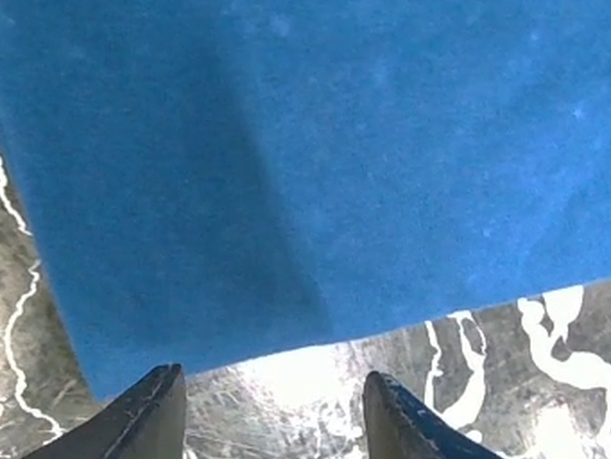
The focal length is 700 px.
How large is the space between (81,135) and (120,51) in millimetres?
20

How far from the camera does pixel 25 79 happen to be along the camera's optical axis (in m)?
0.148

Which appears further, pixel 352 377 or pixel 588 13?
pixel 352 377

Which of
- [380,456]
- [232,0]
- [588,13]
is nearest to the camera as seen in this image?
[380,456]

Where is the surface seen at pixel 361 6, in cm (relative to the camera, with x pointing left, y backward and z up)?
(-1.2, -15.9, 4.8)

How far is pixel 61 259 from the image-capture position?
0.524ft

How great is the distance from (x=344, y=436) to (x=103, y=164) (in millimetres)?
105

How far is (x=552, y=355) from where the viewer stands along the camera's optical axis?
21.7 centimetres

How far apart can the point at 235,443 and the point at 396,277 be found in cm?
6.5

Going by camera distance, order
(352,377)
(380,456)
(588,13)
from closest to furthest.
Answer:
(380,456), (588,13), (352,377)

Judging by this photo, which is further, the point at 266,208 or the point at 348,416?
the point at 348,416

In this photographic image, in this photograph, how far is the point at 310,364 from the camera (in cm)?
19.3

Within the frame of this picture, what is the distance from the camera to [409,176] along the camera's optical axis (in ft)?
0.566

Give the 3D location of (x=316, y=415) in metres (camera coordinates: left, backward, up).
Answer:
(-0.003, -0.197, -0.053)

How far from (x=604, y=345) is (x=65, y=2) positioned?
0.184 metres

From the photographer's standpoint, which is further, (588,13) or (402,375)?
(402,375)

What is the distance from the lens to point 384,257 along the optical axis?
0.179 meters

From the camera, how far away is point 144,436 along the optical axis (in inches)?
4.06

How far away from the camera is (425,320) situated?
0.651 feet

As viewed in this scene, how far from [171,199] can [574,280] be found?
121 millimetres

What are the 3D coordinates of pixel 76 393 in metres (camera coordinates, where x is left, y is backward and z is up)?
(0.059, -0.176, -0.042)

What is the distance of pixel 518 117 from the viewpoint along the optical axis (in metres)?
0.178

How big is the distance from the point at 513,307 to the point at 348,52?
0.311 ft
